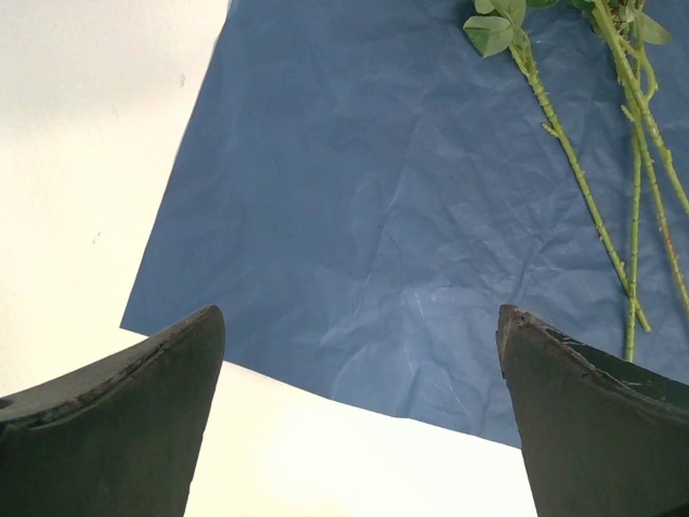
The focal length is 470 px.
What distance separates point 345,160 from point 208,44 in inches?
4.62

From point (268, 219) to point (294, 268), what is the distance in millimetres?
38

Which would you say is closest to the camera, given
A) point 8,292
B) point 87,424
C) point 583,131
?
point 87,424

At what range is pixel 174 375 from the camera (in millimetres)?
111

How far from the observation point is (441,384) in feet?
1.147

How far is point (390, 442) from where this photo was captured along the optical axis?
13.73 inches

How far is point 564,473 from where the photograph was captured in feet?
0.317

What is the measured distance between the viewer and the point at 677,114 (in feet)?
1.178

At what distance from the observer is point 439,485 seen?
357 mm

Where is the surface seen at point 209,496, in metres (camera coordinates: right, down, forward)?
(-0.096, 0.171, 0.335)

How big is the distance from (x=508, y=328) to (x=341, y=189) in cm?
21.2

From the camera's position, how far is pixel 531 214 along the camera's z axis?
1.146 ft

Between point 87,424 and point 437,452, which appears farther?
point 437,452

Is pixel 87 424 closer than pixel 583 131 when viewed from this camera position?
Yes

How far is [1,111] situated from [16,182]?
4.5 cm

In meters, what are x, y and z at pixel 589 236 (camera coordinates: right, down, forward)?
(0.193, -0.017, 0.357)

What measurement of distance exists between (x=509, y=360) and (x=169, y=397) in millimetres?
93

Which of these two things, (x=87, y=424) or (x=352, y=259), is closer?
(x=87, y=424)

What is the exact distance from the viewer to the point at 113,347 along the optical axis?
319 millimetres

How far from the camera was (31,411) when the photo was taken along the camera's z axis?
70 mm

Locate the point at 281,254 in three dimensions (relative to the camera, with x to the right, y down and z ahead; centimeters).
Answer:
(-4.4, -0.3, 32.7)

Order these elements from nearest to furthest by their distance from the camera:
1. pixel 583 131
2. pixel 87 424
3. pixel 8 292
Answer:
pixel 87 424 < pixel 8 292 < pixel 583 131

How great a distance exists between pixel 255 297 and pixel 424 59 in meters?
0.207
